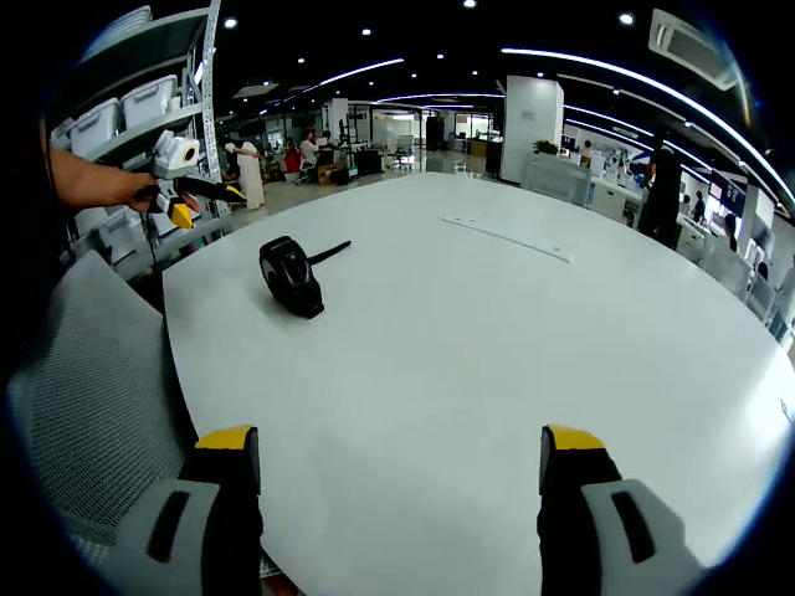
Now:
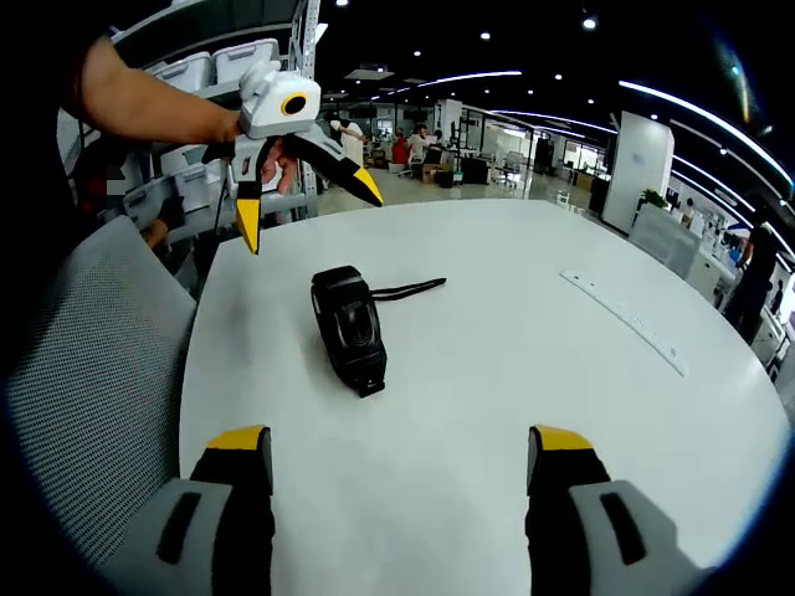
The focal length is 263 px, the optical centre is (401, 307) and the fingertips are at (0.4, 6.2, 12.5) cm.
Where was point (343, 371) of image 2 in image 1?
[293, 302]
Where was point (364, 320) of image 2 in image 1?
[301, 263]
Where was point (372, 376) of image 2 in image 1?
[313, 298]
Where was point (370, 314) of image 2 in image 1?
[304, 260]
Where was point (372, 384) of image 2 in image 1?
[315, 306]
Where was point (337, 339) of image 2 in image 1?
[285, 280]
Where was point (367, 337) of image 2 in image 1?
[304, 274]
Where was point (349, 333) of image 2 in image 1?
[293, 271]
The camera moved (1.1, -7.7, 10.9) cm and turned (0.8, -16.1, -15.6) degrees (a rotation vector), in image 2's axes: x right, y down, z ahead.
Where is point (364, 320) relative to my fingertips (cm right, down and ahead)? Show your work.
Match in image 1: (301, 263)
Lens distortion: too large to triangulate
Depth ≈ 19.9 cm
Right of the camera = (x - centre x) × depth / focal length = (364 - 401) × 19.9 / 263 = -2.8 cm
Down from the camera = (y - centre y) × depth / focal length = (320 - 307) × 19.9 / 263 = 1.0 cm
Offset = (right, down, depth) - fingertips = (-2.8, 1.0, 19.9) - (0.4, 6.2, 12.5) = (-3.2, -5.2, 7.4) cm
If I closed now, would that point be between the fingertips? no
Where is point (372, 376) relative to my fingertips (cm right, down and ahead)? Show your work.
Match in image 1: (313, 298)
Lens distortion: small
Without the rotation = (313, 298) rotated by (-0.8, 16.1, 15.6) degrees = (394, 290)
Parallax in y = 290 - 376 = -86 px
Pixels from centre = 290 - 307 = -17 px
Depth = (focal length × move down - pixels from centre × move ahead) / parallax = (263 × (-7.7) - (-17) × 10.9) / (-86) = (-2025.1 - (-185.3)) / (-86) = -1839.8 / (-86) = 21.4 cm
Right of the camera ≈ -2.4 cm
Down from the camera ≈ 5.8 cm
Offset = (right, down, depth) - fingertips = (-2.4, 5.8, 21.4) - (0.4, 6.2, 12.5) = (-2.8, -0.4, 8.9) cm
If I closed now, would that point be between the fingertips? no
